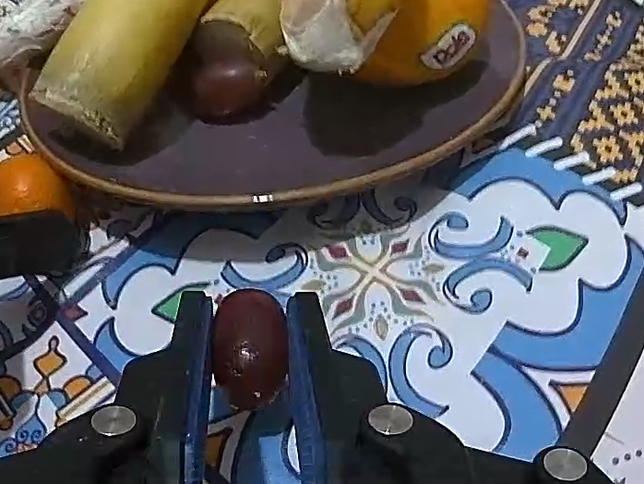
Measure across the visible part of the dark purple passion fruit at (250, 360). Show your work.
Actual size ≈ 2.6 cm
Edges: (250, 289), (250, 410)
Size in the image = 410 - 289 = 121 px
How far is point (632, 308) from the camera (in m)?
0.122
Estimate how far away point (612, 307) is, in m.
0.125
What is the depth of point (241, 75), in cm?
18.9
